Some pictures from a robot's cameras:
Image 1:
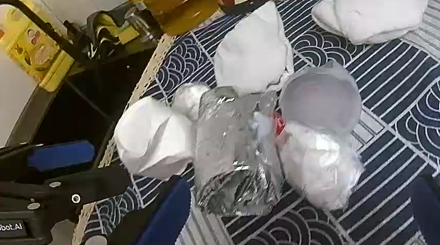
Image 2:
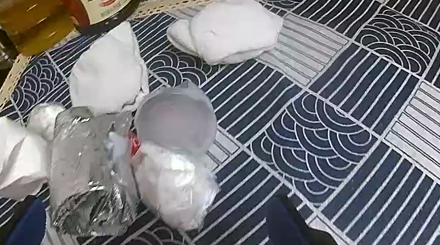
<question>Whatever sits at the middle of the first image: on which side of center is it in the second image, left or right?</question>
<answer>left</answer>
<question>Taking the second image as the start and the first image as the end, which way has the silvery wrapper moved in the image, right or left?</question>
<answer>right</answer>
